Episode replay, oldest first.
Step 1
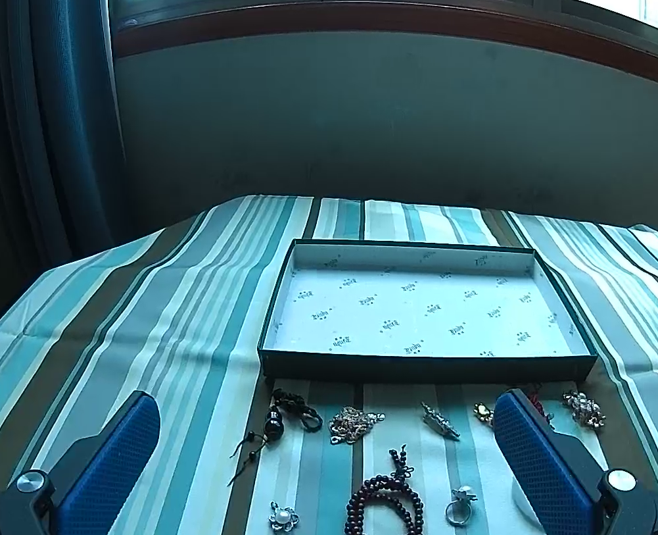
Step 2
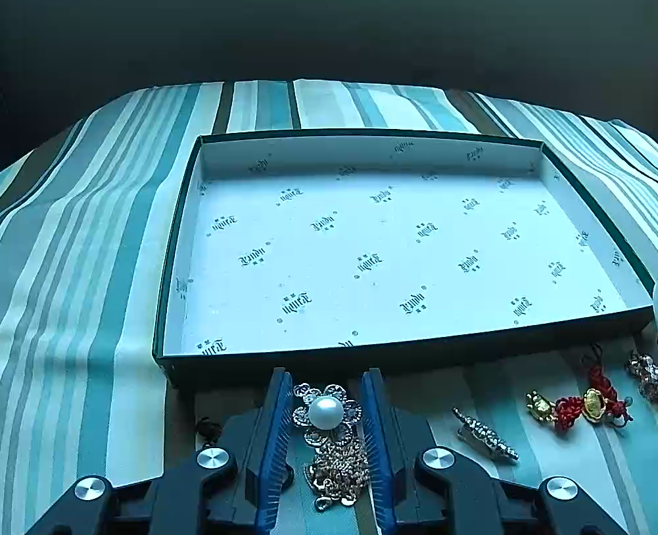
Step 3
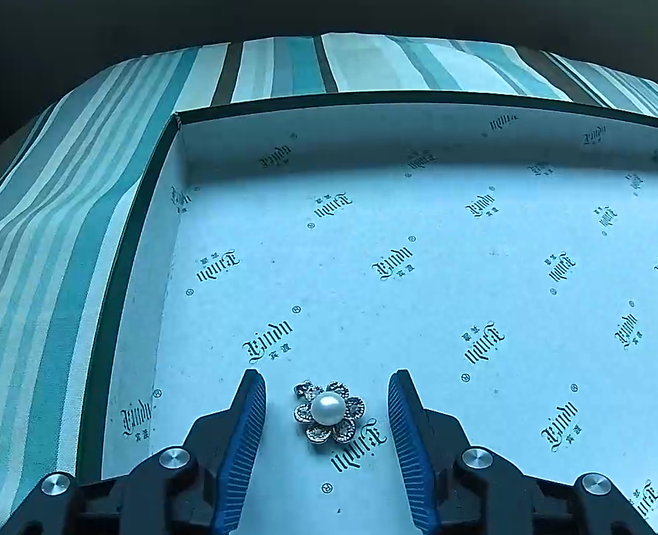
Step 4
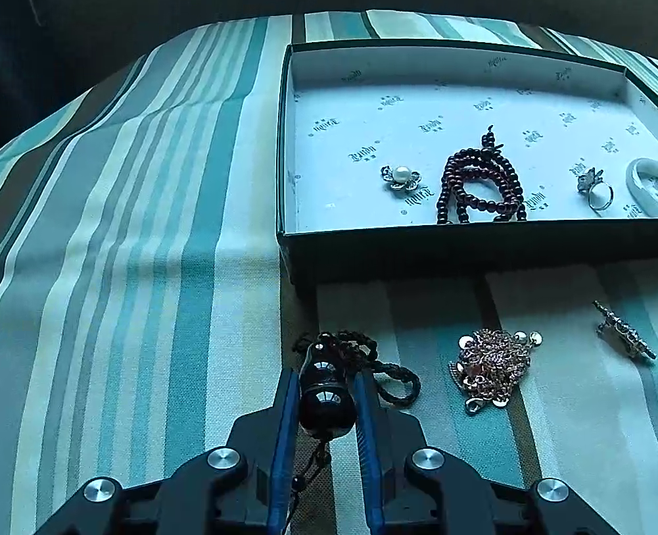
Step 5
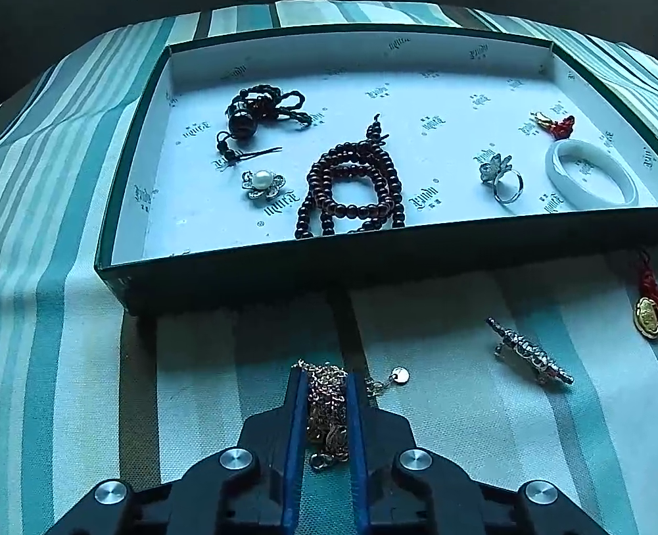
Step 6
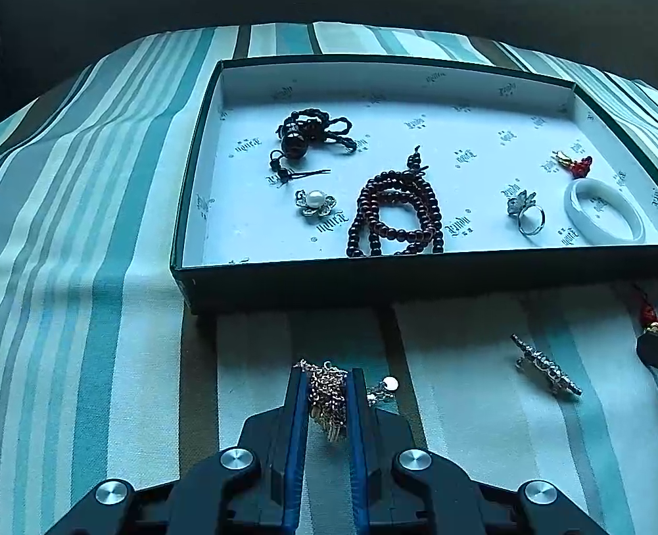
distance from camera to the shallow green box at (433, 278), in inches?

About 6.9 in

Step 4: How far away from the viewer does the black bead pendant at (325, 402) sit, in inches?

About 4.3 in

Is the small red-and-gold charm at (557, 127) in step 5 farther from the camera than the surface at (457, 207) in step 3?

Yes

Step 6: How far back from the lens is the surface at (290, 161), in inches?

About 9.9 in

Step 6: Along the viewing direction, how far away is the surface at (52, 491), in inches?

About 4.8 in

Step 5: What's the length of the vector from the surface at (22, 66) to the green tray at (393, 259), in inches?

About 35.0 in

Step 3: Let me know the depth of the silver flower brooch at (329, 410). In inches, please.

About 4.6 in

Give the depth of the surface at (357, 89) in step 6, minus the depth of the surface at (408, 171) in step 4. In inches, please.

3.5 in

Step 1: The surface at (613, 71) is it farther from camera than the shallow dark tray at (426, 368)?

Yes

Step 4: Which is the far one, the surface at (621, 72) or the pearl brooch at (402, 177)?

The surface at (621, 72)

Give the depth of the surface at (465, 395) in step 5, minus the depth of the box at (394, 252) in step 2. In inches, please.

-5.5 in

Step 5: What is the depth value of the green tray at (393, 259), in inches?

About 6.1 in

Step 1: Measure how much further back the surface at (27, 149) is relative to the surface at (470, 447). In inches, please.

About 14.2 in

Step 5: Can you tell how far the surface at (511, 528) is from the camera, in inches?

About 2.4 in

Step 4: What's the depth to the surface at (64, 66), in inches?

About 26.2 in

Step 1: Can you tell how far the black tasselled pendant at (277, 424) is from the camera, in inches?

About 12.2 in

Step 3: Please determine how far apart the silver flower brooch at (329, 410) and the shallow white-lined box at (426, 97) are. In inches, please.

About 6.3 in

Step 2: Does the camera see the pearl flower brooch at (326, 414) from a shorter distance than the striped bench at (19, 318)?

Yes

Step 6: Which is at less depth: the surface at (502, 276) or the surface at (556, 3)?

The surface at (502, 276)

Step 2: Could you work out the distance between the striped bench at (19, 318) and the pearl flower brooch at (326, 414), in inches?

About 9.4 in

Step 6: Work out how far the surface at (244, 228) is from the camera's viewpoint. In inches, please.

About 8.4 in

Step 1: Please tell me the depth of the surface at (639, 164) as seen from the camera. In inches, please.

About 33.1 in

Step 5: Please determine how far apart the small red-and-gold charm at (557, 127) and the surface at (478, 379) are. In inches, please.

About 7.7 in

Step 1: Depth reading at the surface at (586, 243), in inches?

About 24.6 in

